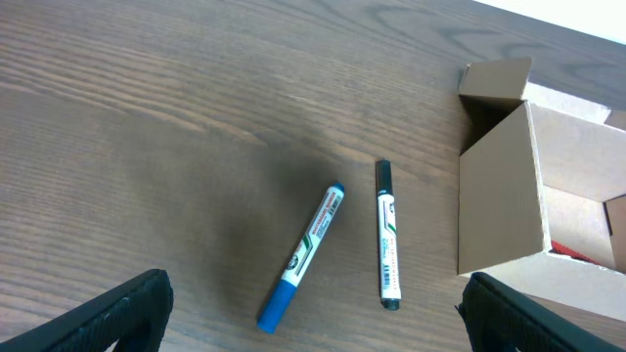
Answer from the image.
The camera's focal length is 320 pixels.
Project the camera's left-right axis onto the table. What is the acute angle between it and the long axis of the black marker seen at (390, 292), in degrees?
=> Approx. 87°
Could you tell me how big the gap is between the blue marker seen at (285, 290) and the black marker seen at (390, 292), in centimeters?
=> Approx. 3.4 centimeters
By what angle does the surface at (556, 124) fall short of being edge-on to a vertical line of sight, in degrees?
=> Approx. 4°
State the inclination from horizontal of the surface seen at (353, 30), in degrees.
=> Approx. 0°
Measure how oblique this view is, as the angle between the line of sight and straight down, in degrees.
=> Approx. 28°
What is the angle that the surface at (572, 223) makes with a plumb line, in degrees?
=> Approx. 90°
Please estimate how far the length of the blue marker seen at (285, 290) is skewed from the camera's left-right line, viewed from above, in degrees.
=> Approx. 63°
